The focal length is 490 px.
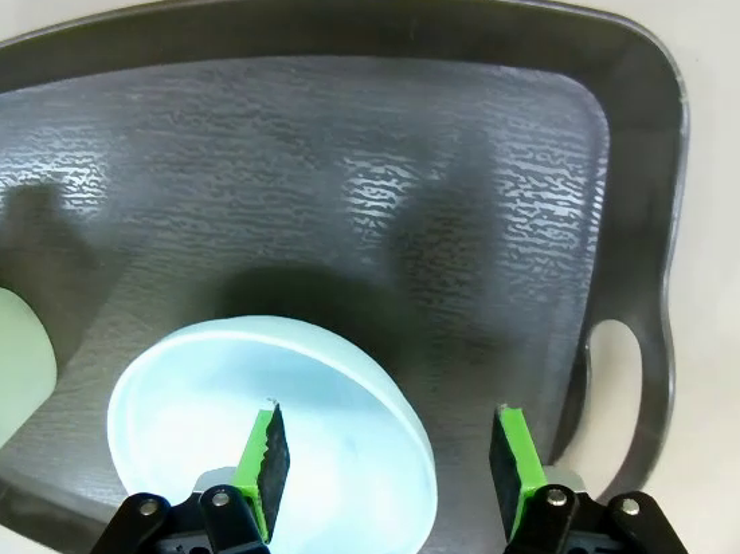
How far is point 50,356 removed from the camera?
0.206 m

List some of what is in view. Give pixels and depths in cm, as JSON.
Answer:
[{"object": "blue bowl", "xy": [202, 404], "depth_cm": 17.1}]

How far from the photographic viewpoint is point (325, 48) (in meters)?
0.153

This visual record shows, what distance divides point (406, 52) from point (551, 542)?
0.484 ft

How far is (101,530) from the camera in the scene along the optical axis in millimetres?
245

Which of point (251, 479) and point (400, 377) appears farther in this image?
point (400, 377)

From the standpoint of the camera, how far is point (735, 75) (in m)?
0.139

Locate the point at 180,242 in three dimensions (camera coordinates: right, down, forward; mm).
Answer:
(-75, -14, 183)

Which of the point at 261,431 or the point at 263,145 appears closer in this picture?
the point at 261,431

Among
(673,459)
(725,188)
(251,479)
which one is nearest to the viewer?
(251,479)

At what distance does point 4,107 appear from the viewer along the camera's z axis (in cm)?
17.3

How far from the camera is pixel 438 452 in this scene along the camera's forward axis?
0.199 m

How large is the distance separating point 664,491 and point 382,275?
0.599 feet

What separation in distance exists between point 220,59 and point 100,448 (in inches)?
8.02

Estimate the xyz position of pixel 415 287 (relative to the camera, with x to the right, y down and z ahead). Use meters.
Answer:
(0.017, 0.004, 0.178)

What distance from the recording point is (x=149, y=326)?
0.643 ft

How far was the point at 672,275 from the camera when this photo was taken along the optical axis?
168 mm

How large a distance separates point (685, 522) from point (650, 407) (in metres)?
0.128
